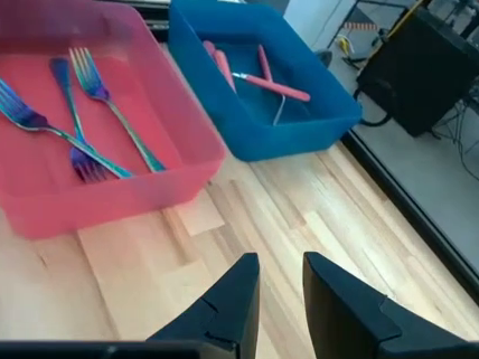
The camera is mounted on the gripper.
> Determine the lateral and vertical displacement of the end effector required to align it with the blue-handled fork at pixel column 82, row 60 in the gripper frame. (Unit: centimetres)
left: 20.5 cm, up: 6.4 cm
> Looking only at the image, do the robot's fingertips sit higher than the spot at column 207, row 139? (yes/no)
no
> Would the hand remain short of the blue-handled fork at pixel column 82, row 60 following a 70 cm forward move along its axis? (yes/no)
no
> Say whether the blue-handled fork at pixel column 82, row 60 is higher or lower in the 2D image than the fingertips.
higher
